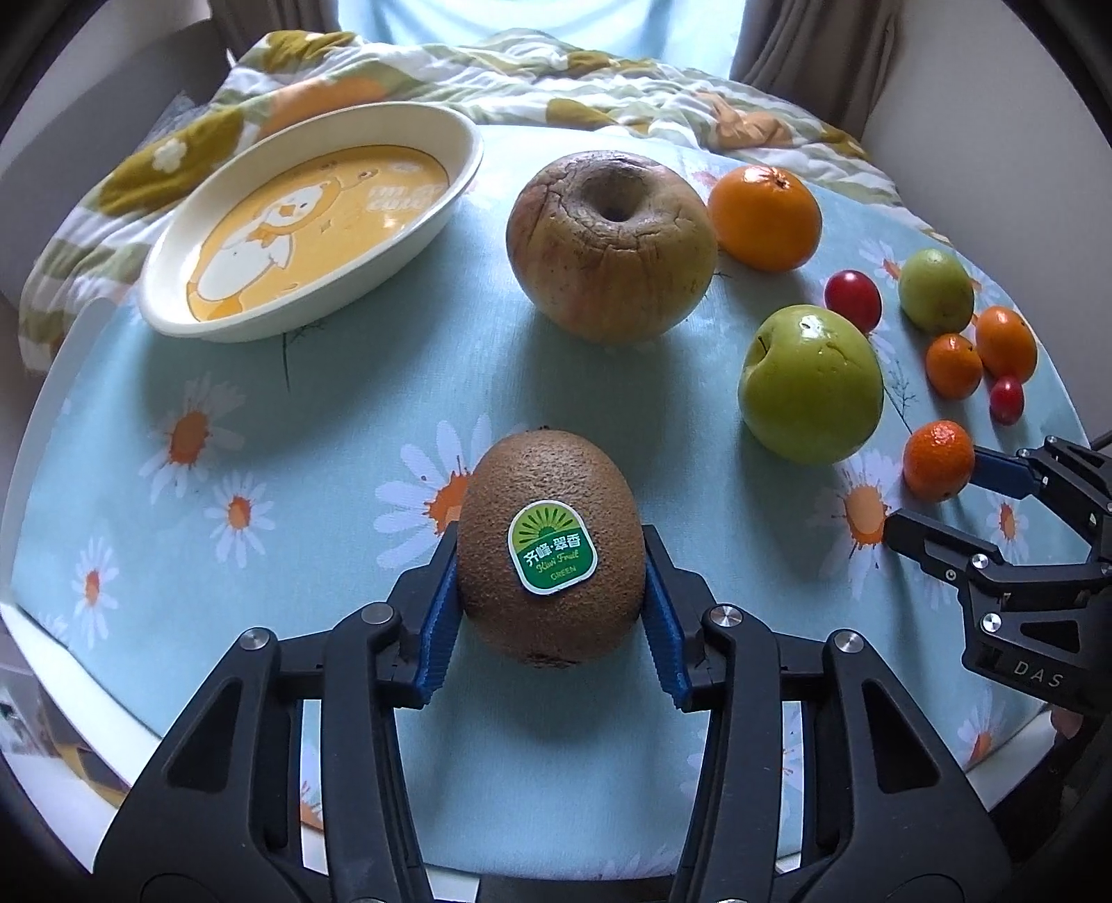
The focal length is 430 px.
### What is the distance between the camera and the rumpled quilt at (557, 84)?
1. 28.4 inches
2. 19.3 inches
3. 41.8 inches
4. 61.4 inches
1.

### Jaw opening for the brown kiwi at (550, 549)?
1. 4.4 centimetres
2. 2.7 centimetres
1.

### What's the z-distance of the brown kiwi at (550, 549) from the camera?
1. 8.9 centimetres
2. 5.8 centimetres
1.

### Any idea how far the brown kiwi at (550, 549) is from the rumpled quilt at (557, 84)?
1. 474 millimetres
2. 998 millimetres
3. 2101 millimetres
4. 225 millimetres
2.

